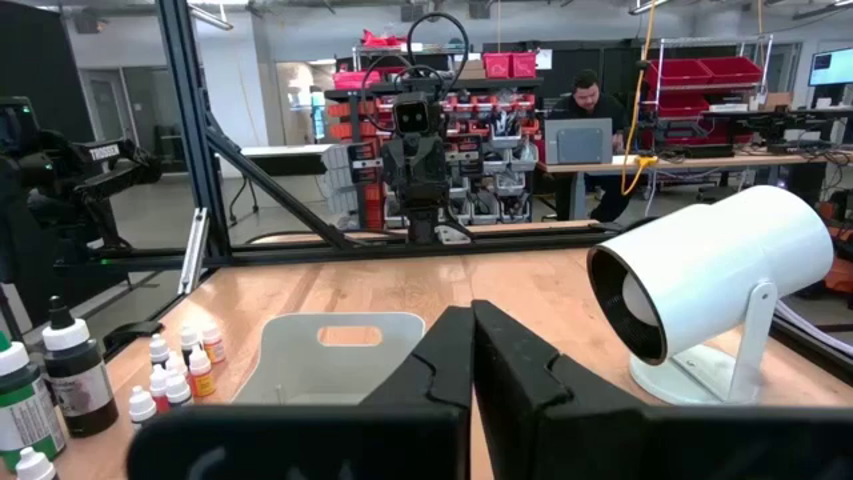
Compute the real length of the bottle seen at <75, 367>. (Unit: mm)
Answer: 116 millimetres
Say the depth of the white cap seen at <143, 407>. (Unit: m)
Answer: 0.343 metres
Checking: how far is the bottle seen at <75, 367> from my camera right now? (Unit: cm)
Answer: 34.3 centimetres
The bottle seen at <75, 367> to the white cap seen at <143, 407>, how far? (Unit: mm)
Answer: 63 millimetres
